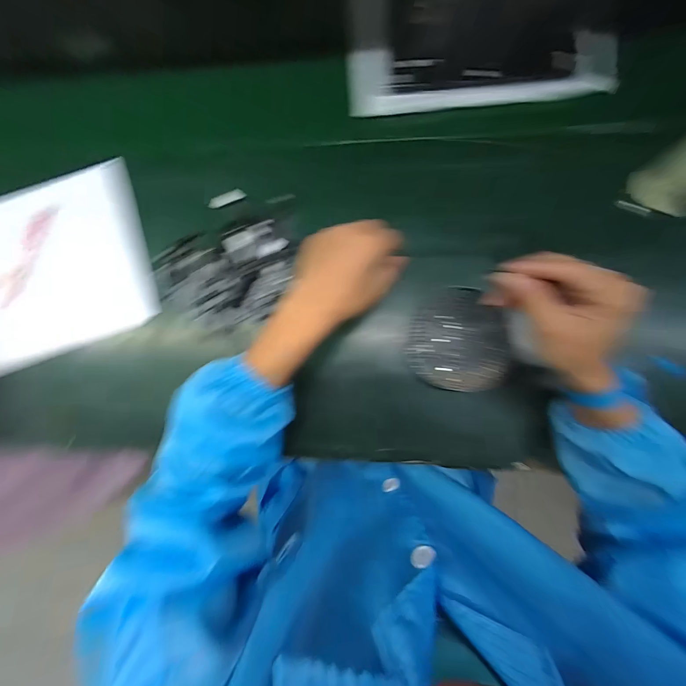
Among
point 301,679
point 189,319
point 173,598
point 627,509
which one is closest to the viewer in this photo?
point 301,679

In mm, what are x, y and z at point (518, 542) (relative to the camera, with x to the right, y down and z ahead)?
(168, 191, 280)

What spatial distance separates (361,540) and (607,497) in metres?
0.235

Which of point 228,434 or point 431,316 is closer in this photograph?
point 228,434

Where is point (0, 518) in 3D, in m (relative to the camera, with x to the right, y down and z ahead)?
(-0.580, 0.297, 0.496)

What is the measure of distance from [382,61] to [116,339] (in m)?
0.488

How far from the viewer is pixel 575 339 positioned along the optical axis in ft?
0.728

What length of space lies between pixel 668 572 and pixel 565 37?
57.0cm

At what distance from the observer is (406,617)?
19.2 centimetres

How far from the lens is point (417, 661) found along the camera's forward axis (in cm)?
17.2

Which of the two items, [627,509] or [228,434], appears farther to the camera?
[627,509]

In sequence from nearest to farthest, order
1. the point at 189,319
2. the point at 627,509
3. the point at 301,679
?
the point at 301,679 → the point at 627,509 → the point at 189,319

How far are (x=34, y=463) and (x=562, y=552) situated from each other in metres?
0.871

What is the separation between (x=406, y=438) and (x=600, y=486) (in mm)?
181

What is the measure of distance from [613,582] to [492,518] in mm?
95

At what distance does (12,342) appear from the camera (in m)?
0.381

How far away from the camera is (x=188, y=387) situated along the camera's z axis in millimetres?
233

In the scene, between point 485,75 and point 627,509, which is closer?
point 627,509

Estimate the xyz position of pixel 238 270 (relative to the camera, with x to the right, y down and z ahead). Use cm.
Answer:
(-12.7, -8.8, 35.5)

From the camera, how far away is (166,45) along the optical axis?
0.433 metres

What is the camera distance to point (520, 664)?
6.96 inches

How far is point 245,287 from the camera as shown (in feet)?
1.169

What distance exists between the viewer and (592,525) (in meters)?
0.293
